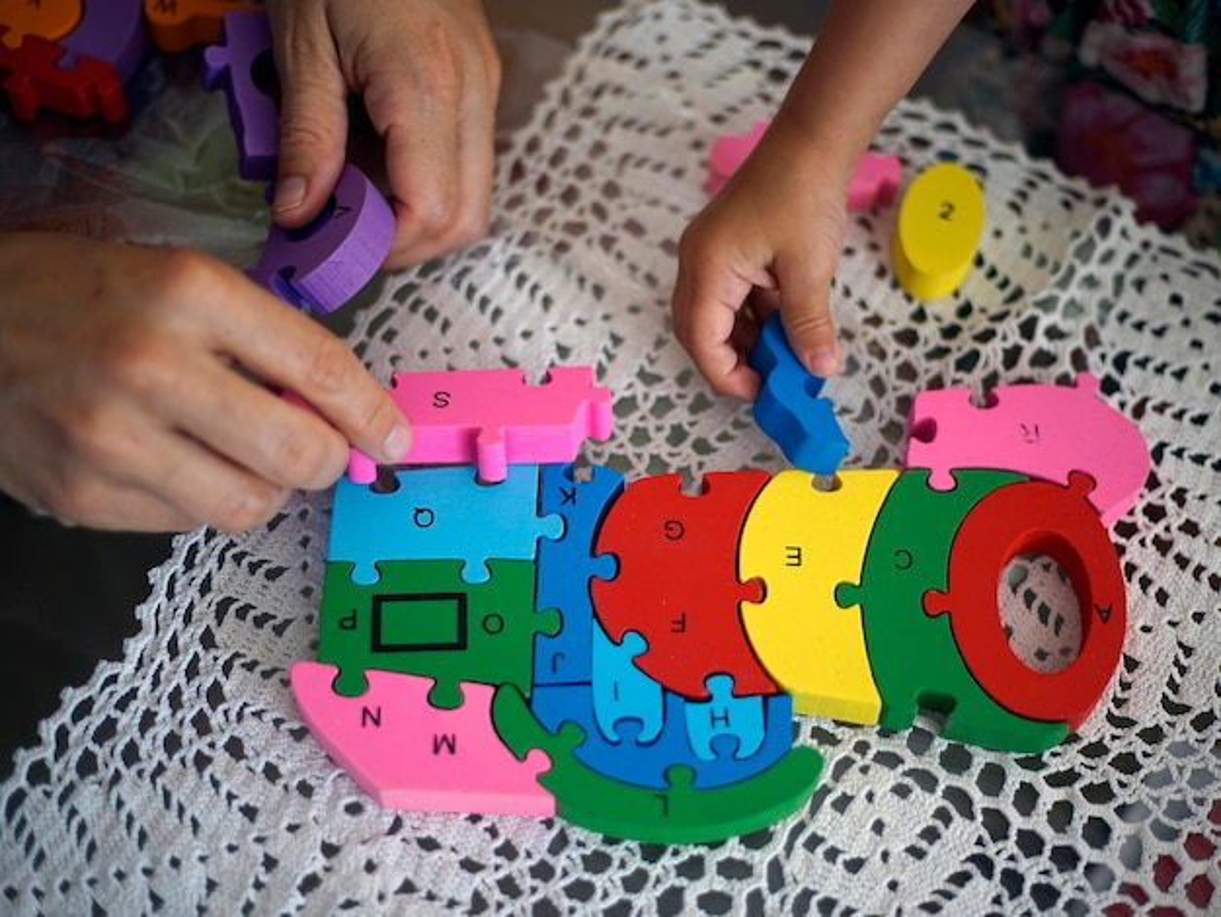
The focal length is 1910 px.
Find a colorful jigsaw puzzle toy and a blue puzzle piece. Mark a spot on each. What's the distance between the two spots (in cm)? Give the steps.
Colorful jigsaw puzzle toy: at (701, 613), depth ≈ 69.3 cm
Blue puzzle piece: at (666, 744), depth ≈ 67.0 cm
Difference in the image plane ≈ 4.6 cm
Depth difference = 69.3 − 67.0 = 2.3 cm
Distance = √(difference in the image plane² + depth difference²) = √(4.6² + 2.3²) = 5.1 cm
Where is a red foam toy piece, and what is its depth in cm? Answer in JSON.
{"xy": [1087, 572], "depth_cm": 70.6}
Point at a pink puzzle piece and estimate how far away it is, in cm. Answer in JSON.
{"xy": [496, 418], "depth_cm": 71.6}
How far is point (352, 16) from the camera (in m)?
0.765
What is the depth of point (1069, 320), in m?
0.792
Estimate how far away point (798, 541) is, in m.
0.707
